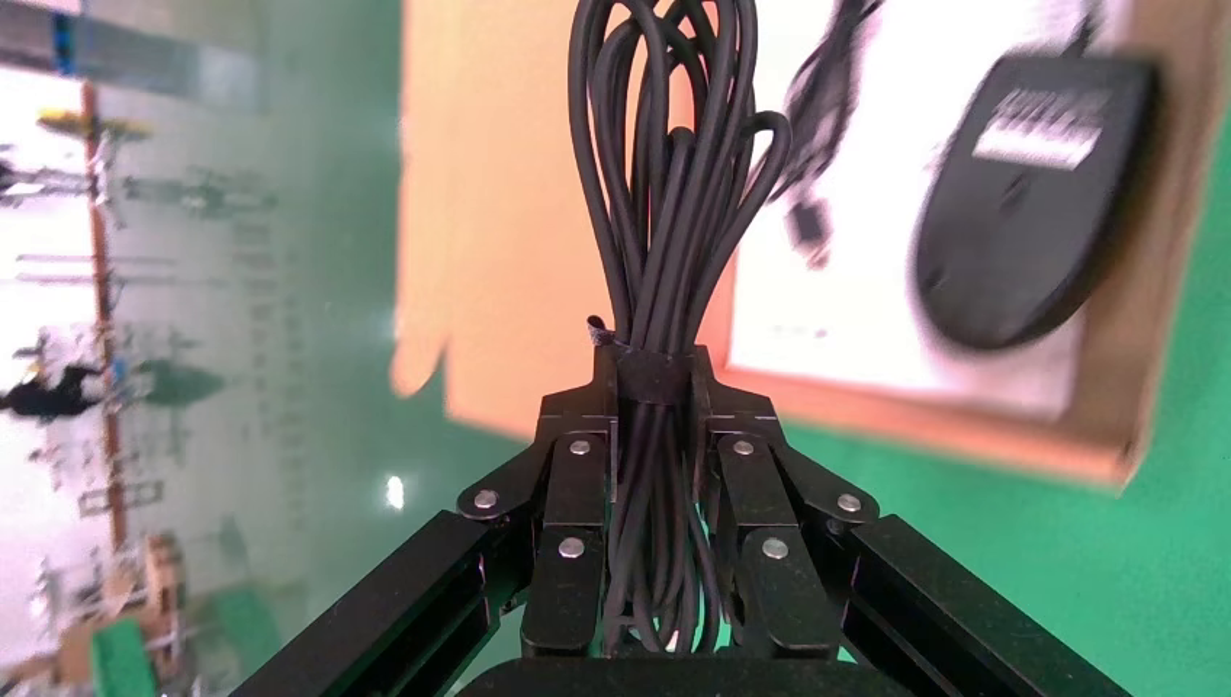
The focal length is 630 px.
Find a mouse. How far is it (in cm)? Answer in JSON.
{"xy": [1019, 238], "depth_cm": 20.9}
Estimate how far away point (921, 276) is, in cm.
23.5
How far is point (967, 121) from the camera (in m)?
0.217
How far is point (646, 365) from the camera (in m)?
0.149
